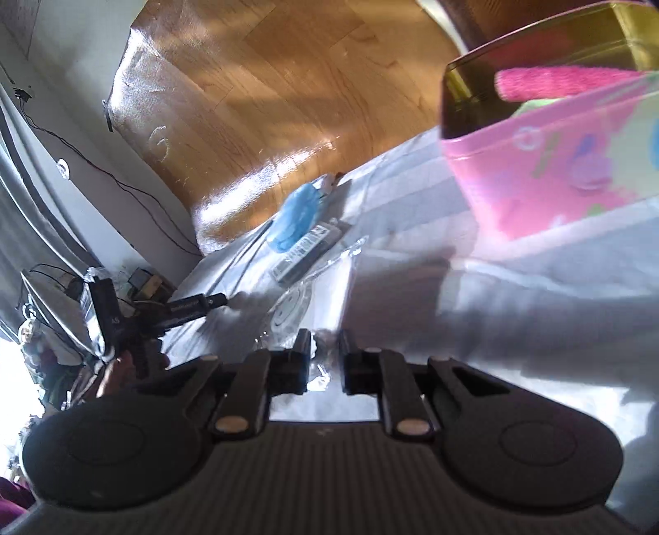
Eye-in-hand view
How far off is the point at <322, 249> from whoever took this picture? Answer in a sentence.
The point at <322, 249> sits 13.4 in from the camera.

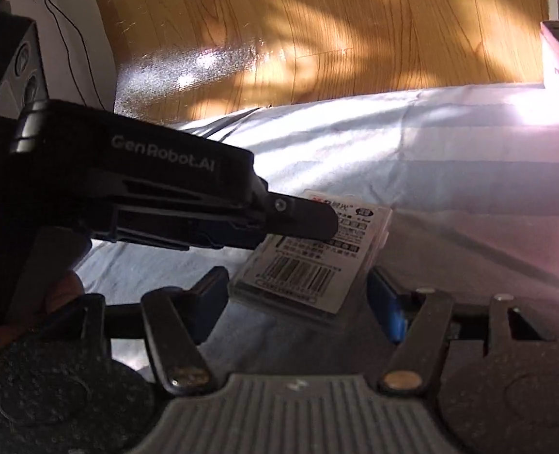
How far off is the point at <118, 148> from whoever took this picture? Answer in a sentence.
The point at <118, 148> sits 4.0 in from the camera.

